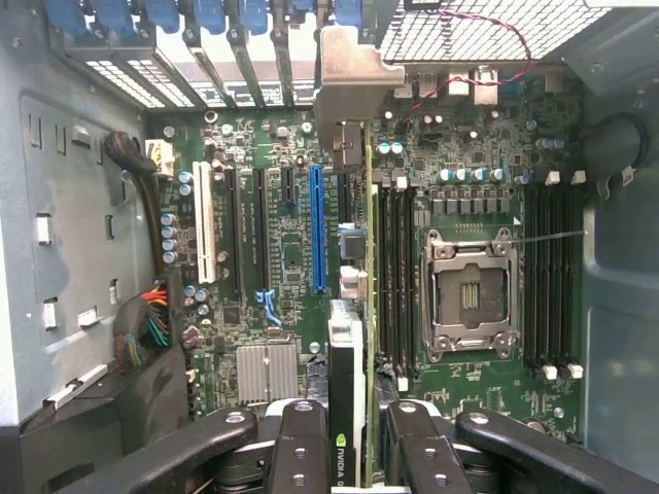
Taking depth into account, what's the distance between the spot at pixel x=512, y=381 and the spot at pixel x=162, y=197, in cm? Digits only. 30.4
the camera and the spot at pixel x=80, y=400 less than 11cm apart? no
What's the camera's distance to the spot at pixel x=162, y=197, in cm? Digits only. 29.4
